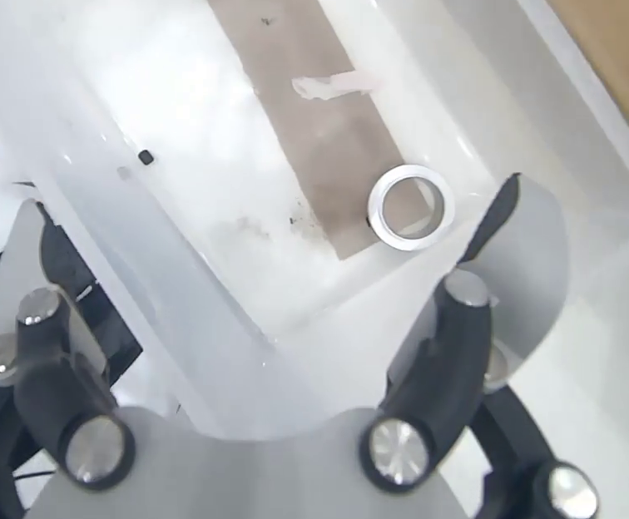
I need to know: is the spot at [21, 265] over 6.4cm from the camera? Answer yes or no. yes
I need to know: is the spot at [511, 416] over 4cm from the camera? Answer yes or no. yes
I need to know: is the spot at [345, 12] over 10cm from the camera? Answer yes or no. yes
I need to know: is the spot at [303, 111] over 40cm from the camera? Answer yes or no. no
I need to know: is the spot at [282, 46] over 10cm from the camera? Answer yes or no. yes
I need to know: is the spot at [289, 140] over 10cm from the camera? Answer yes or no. yes
